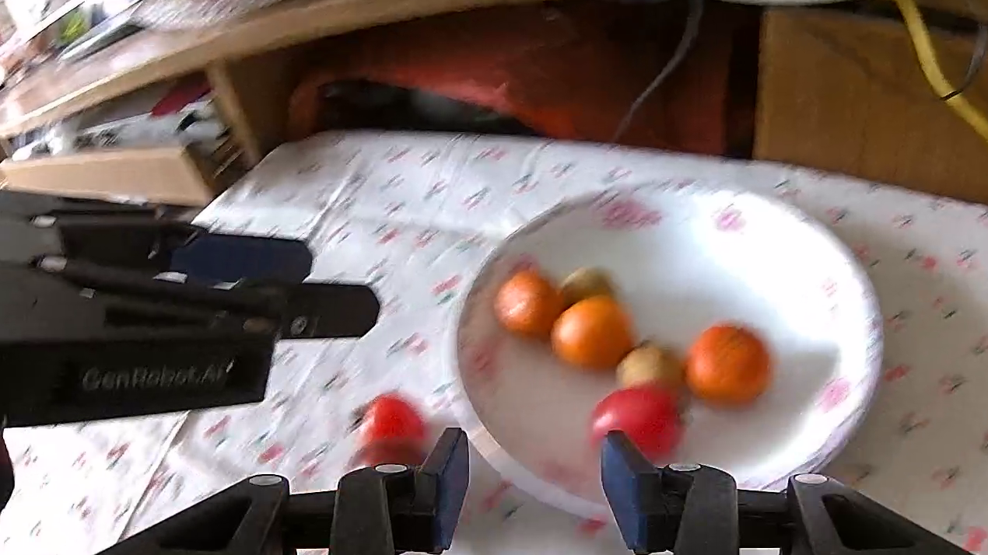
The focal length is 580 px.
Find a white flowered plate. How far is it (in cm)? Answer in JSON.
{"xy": [695, 258], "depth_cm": 28.6}
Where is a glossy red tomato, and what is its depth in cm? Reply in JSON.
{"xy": [642, 413], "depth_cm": 20.6}
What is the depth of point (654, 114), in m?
0.432
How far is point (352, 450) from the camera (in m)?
0.253
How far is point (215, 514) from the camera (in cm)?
7.4
